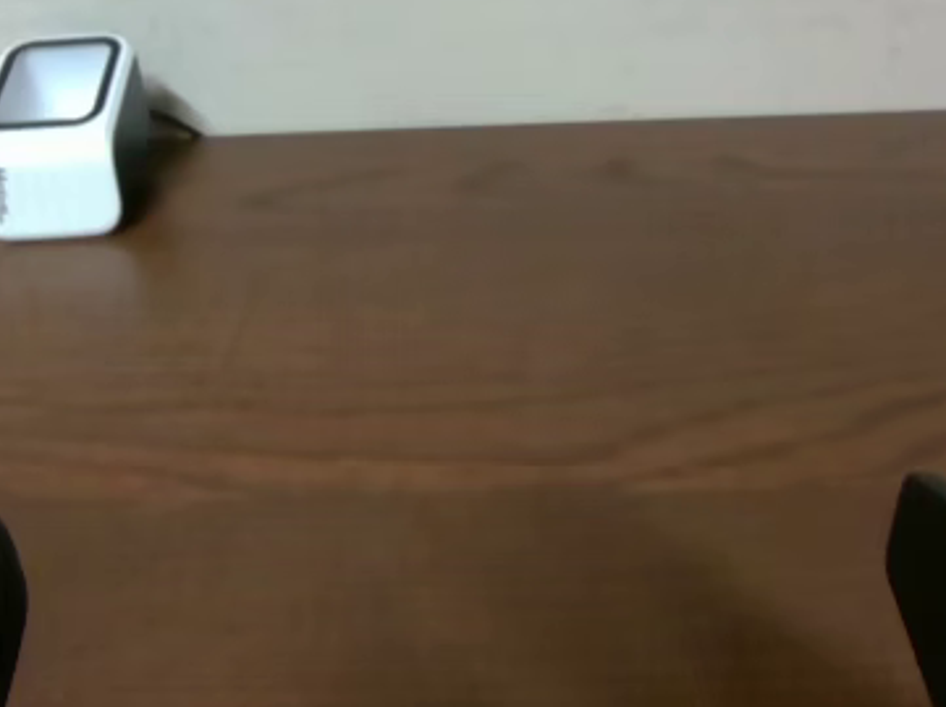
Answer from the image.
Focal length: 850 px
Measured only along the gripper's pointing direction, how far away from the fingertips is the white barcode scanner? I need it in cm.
37.8 cm or so.
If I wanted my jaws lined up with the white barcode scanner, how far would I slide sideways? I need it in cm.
21.3 cm left, more or less.
